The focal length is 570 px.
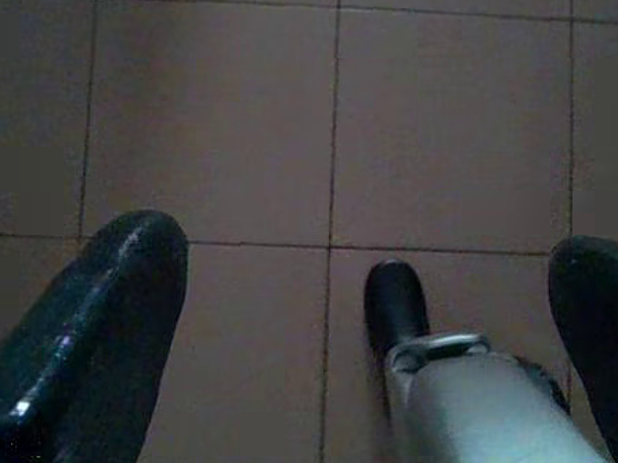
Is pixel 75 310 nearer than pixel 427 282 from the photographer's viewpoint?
Yes

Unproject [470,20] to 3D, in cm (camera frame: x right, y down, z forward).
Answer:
(20.0, -26.2, 67.5)

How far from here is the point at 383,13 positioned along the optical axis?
0.68 metres

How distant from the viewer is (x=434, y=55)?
674 mm

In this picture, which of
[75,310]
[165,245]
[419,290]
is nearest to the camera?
[75,310]

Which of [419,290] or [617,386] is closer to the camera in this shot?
[617,386]

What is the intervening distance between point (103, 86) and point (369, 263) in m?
0.39

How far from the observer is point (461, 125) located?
67.0 centimetres

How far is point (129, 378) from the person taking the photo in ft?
0.25

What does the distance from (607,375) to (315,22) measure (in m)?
0.67

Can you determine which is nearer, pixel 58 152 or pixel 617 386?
pixel 617 386

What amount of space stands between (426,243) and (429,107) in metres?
0.17

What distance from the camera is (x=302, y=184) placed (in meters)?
0.68

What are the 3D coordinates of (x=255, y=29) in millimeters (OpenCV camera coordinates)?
(-66, -250, 687)

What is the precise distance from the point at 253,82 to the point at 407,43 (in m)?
0.20

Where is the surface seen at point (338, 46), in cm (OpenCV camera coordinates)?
(3.6, -22.9, 68.3)

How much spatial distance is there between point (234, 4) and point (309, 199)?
260 mm

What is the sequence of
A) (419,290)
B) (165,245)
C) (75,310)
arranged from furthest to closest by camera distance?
(419,290)
(165,245)
(75,310)

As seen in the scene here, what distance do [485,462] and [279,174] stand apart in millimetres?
519

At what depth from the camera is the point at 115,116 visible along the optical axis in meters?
0.68

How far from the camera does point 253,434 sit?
664mm

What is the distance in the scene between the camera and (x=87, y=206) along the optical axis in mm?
680

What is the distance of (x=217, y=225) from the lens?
26.78 inches
